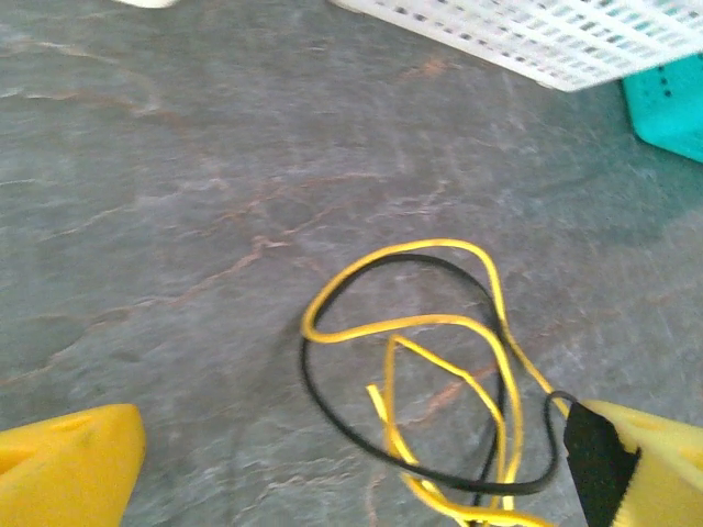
### Looking at this wrist-camera photo, should the end effector go up or down to be pointed right at the white basket at (569, 44)?
Camera frame says up.

### To line the hand up with the teal basket at (665, 93), how far left or right, and how far up or down?
You'd go 22.2 centimetres to the right and 4.9 centimetres up.

### Lateral offset direction of the white basket at (569, 44) relative to the TCP: left or right?
From what I can see, right.

### How far must I push the gripper forward so the fingertips line up with the teal basket at (665, 93)?
Close to 26.2 centimetres.

